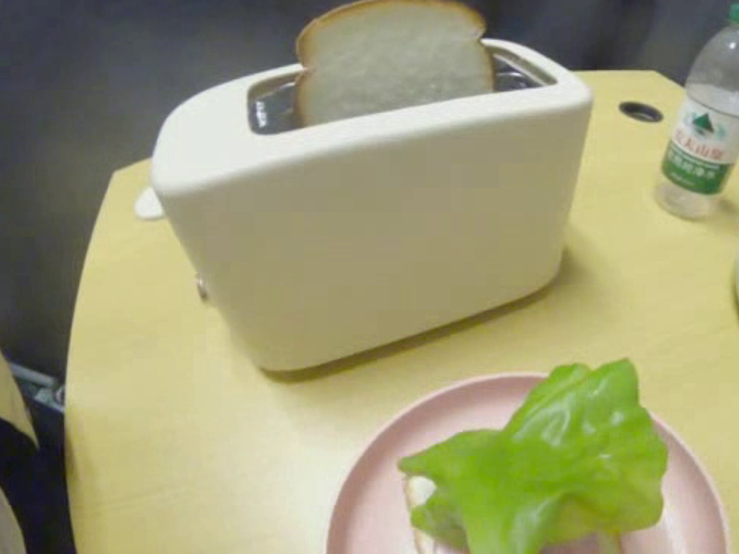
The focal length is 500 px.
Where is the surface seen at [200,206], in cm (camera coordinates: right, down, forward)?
(-7.0, -3.4, 19.5)

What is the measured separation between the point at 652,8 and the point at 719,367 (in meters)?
0.737

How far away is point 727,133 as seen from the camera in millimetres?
290

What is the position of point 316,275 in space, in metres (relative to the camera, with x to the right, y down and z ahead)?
(-0.026, -0.001, 0.243)

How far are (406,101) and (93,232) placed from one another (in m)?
0.396

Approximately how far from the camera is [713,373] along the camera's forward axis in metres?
0.262

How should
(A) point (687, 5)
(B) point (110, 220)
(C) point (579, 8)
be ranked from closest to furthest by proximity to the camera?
1. (B) point (110, 220)
2. (A) point (687, 5)
3. (C) point (579, 8)

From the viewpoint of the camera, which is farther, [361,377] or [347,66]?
[361,377]

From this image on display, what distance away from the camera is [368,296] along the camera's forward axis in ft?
0.873

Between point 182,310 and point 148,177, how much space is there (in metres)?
0.257

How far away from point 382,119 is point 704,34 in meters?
0.701

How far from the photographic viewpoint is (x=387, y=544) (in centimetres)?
20.7

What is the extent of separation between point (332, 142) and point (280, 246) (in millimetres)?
58

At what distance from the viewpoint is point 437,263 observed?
26.3 cm

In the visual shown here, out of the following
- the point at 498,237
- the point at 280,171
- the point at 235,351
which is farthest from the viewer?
the point at 235,351

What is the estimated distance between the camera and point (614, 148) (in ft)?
1.518

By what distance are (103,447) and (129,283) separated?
16.5cm

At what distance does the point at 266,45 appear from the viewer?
26.91 inches

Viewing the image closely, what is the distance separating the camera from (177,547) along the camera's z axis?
235 millimetres

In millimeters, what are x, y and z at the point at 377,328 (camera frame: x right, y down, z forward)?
(5, 34, 287)

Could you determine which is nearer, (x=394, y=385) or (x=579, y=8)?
(x=394, y=385)

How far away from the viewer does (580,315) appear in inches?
12.45
